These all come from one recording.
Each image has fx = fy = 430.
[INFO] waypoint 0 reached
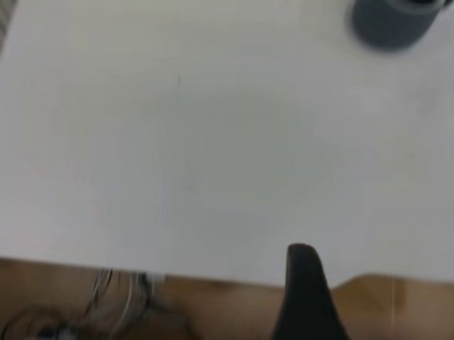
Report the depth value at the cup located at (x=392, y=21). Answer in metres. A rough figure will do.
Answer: About 0.48 m.
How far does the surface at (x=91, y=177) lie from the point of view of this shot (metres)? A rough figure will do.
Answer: About 0.48 m.
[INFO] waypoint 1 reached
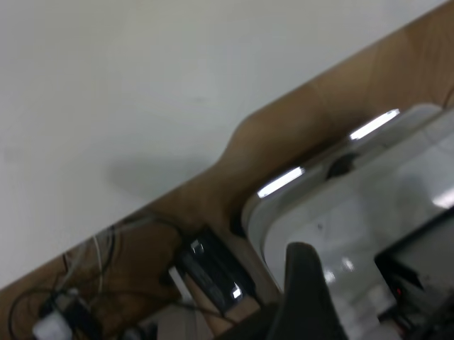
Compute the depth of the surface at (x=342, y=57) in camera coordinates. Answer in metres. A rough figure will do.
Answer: About 0.43 m.
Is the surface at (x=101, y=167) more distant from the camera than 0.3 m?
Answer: Yep.
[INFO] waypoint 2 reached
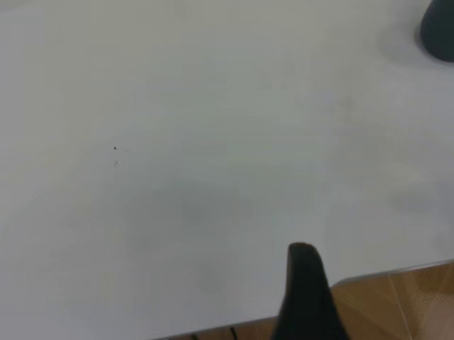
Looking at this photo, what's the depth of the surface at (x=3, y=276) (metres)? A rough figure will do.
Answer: About 0.47 m.
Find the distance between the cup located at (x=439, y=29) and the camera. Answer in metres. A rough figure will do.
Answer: About 0.56 m.
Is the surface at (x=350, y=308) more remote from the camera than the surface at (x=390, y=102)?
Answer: Yep.
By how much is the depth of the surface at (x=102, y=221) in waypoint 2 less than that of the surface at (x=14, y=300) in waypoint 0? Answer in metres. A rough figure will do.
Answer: 0.84 m.
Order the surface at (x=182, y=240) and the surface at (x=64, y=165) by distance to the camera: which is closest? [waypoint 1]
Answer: The surface at (x=64, y=165).
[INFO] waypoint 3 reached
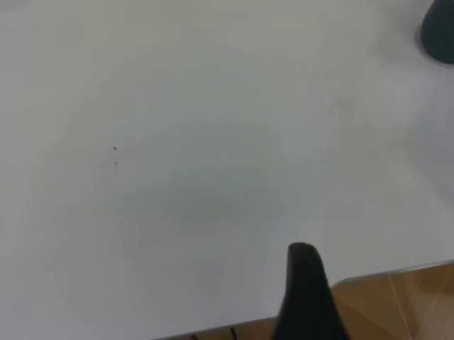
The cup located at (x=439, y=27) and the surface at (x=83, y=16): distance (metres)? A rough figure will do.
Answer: About 0.49 m.
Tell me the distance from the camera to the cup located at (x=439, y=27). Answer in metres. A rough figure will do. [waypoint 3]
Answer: About 0.56 m.
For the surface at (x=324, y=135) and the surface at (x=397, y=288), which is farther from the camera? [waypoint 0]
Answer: The surface at (x=397, y=288).
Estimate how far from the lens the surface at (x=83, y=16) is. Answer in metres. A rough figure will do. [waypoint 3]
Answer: About 0.64 m.
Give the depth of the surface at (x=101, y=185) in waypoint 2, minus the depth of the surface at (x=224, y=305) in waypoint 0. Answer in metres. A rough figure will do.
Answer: -0.82 m.
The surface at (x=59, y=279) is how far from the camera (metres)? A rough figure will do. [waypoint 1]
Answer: About 1.31 m.
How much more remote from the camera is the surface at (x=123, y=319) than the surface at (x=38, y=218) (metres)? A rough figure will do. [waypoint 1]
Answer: About 0.94 m.
